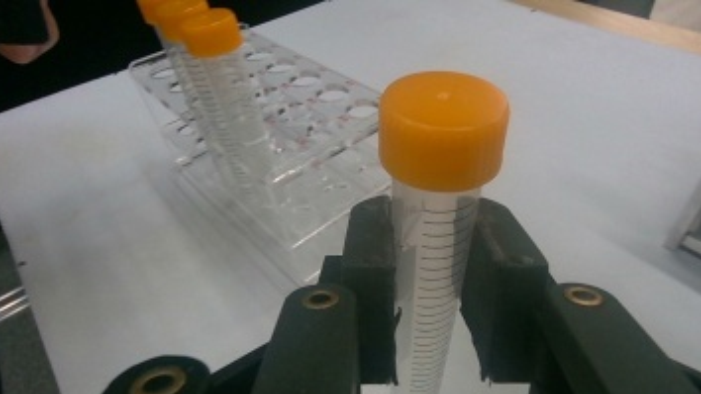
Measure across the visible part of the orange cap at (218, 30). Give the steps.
Physical size ~ 2.0 cm
Endpoints: (184, 42), (237, 24)
Size in the image = sqrt((237 - 184)**2 + (42 - 24)**2) = 56 px
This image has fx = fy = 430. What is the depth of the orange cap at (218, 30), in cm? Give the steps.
Distance from the camera = focal length * physical size / size in the image = 430 * 2.0 / 56 = 15.4 cm
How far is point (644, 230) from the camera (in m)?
0.236
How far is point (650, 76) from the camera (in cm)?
34.7
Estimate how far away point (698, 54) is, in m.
0.404
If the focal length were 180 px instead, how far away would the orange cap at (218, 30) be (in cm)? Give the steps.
Distance from the camera = focal length * physical size / size in the image = 180 * 2.0 / 56 = 6.4 cm
